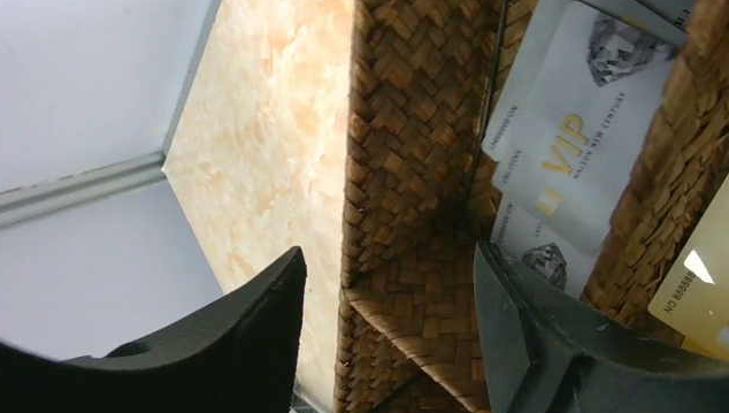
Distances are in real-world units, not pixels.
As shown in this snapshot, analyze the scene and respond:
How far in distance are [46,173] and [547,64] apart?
1.808ft

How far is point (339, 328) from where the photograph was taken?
0.737 ft

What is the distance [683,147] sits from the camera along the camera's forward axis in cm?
11.0

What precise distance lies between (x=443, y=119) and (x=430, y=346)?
9.1 cm

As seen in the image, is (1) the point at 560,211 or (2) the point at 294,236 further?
(2) the point at 294,236

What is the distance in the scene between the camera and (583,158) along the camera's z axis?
185 millimetres

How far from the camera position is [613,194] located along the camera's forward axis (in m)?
0.181

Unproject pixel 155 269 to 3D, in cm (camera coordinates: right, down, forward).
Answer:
(-25.3, 7.6, 62.2)

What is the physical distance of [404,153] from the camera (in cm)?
19.6

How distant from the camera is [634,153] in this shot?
169 millimetres

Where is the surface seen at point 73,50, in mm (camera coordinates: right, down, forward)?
(-219, -118, 383)

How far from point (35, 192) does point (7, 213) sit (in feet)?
0.108

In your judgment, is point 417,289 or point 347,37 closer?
point 417,289

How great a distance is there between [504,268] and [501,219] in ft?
0.336

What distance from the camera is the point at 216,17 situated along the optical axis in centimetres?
38.5

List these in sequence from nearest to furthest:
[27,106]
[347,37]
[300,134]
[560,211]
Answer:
[560,211], [347,37], [300,134], [27,106]

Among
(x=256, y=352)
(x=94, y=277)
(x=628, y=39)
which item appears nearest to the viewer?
(x=256, y=352)

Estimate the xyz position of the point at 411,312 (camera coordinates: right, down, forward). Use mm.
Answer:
(20, 44, 206)

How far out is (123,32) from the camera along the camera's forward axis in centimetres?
38.6

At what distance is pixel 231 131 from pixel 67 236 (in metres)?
0.296

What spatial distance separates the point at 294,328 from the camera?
0.122 metres

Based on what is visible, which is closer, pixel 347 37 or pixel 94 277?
pixel 347 37

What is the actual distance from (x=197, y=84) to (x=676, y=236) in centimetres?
41.4
